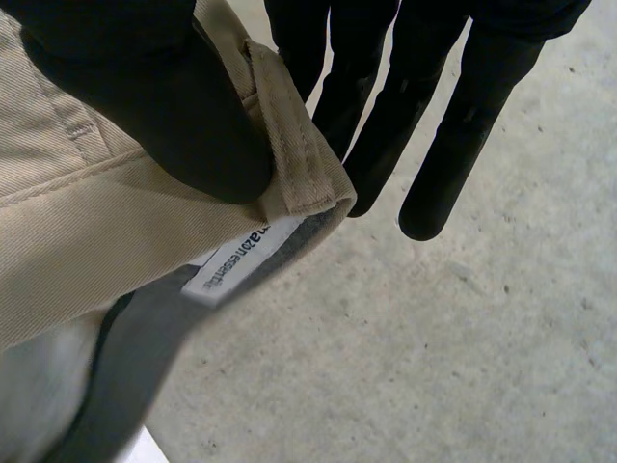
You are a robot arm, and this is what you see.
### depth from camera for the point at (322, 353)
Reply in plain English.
The point at (322, 353) sits about 626 mm away.

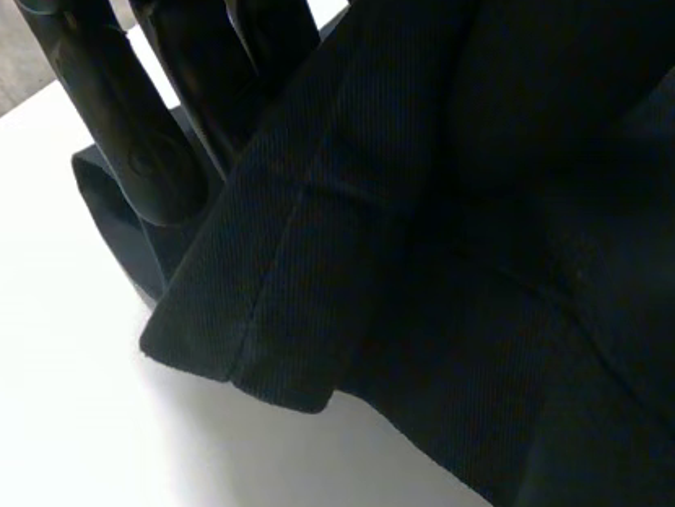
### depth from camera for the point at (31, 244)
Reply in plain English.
The point at (31, 244) sits about 277 mm away.

